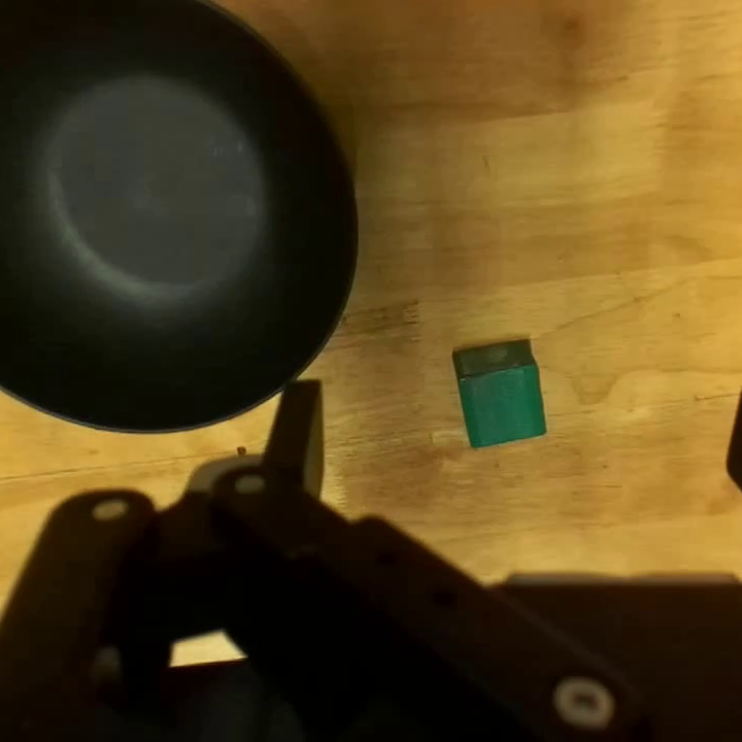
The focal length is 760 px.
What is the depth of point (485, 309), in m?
0.364
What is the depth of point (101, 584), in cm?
9.1
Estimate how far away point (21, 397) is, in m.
0.286
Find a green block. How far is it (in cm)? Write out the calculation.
Location: (501, 404)
Opposite edges: (492, 343), (509, 443)
Apparent span = sqrt((509 - 492)^2 + (443 - 343)^2) = 101 px
True span: about 4.9 cm
Depth = focal length * true span / apparent span = 760 * 4.9 / 101 = 36.9 cm
